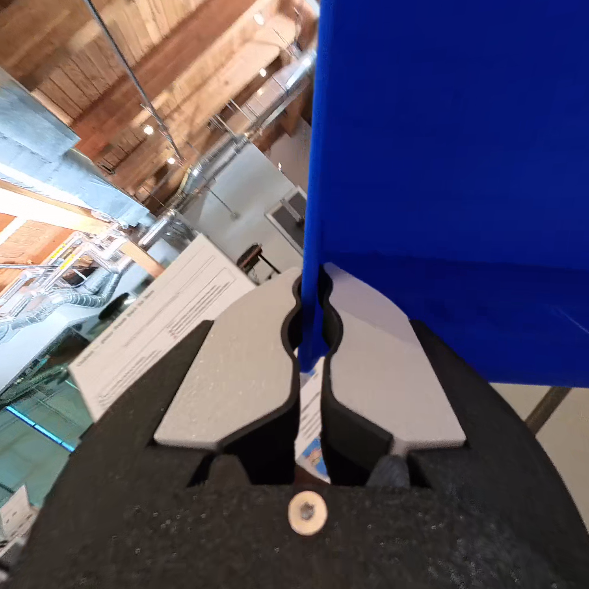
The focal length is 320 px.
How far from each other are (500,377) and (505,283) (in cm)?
7.9

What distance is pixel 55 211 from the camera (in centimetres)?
338.2

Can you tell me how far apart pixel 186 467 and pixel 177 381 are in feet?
0.072

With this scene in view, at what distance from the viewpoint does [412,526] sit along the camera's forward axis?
47 mm

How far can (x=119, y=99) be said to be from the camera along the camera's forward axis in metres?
3.506

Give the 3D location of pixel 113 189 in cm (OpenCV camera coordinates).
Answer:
(-180.7, -106.3, 330.2)

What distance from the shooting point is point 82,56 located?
2.953m

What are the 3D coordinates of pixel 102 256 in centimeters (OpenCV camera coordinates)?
(-261.8, -53.5, 451.7)

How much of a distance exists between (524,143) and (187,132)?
5457 millimetres

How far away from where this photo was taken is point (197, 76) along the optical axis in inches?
178.08

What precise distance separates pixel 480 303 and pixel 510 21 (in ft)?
0.439

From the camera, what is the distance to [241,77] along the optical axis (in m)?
4.830

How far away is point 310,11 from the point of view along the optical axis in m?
4.896

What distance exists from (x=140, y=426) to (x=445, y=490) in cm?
6.0

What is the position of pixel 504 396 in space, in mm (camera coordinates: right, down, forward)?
(317, 152, 459)

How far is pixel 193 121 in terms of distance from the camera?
188.28 inches

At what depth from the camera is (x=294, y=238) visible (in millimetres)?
1651
